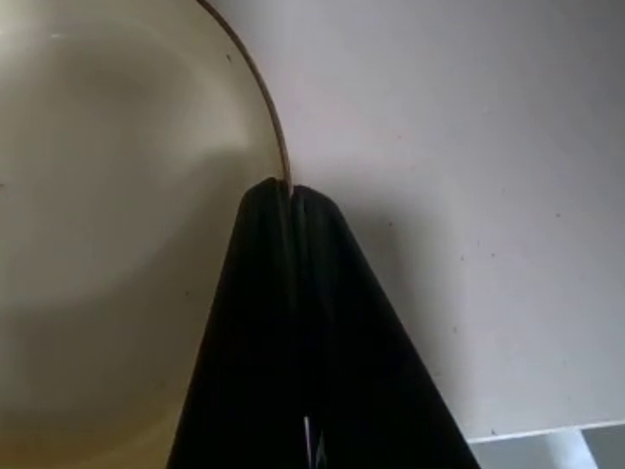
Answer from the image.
The camera's distance to point (139, 66) comes out to 17cm.
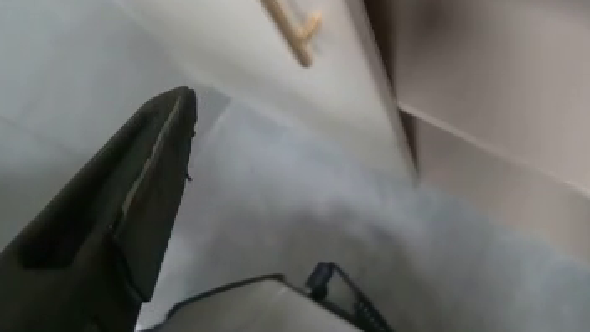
The camera's distance to point (265, 191) comes out to 106cm.
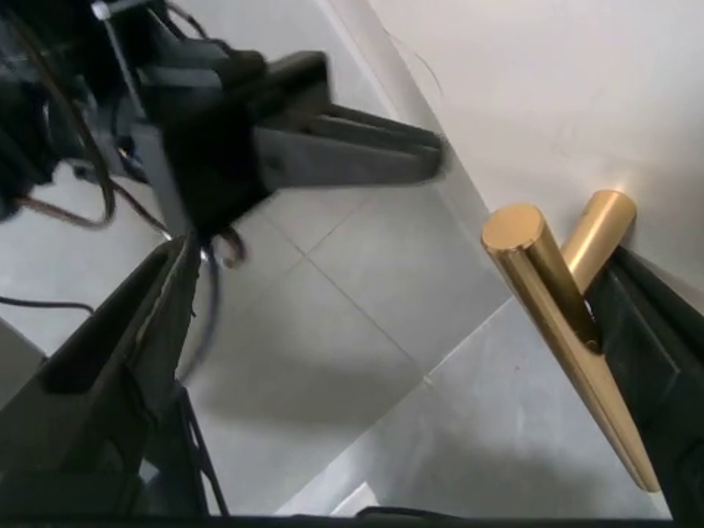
The camera's distance to point (33, 292) comes out to 55cm.
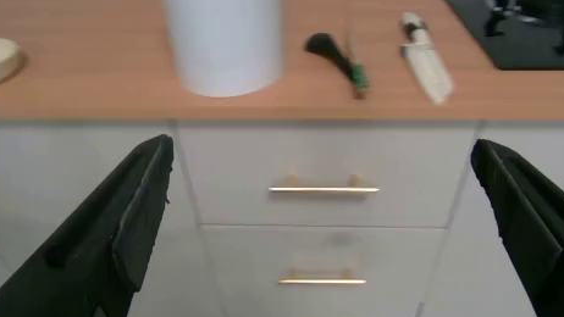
The camera's distance to the brass-handled white drawers located at (324, 245) comes out to 63cm.
